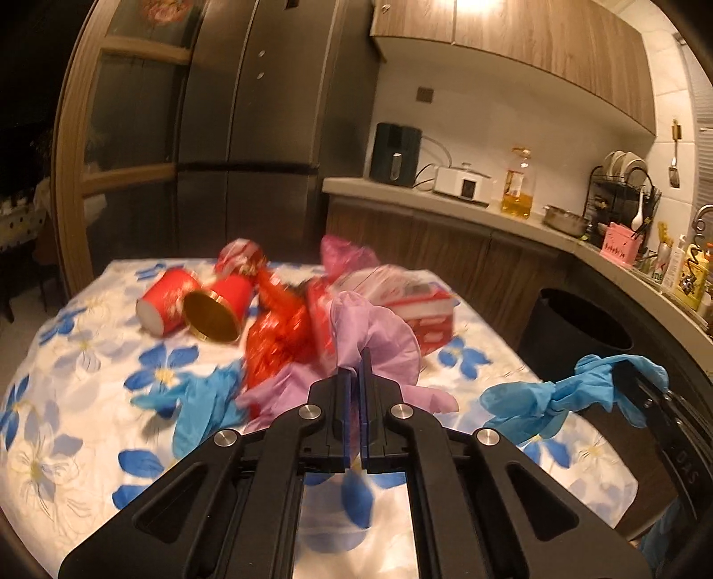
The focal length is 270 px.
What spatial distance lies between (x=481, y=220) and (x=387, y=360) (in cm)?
88.9

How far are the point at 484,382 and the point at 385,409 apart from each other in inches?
11.04

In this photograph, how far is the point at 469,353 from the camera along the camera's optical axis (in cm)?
36.0

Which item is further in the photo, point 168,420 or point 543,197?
point 543,197

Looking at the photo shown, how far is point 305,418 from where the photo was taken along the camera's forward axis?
0.076 m

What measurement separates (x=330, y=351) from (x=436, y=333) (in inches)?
4.86

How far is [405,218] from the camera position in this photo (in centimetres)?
95.2

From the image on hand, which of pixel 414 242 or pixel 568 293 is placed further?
pixel 414 242

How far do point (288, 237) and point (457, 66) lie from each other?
125.3 cm

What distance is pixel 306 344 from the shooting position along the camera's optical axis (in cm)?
27.0

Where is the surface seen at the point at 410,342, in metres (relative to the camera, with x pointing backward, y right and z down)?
(-0.137, 0.028, 0.026)

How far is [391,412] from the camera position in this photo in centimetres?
7.7

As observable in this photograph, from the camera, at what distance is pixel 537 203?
1225 millimetres

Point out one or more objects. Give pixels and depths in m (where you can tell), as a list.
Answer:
- red plastic bag [281, 339]: 0.261 m
- flowered tablecloth [67, 437]
- crumpled purple glove [379, 334]: 0.126 m

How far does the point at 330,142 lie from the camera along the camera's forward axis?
92.0cm

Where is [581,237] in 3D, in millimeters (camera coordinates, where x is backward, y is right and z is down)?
(-1065, 1197, -286)

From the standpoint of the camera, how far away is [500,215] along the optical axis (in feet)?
2.790

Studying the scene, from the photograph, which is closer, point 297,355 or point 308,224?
point 297,355
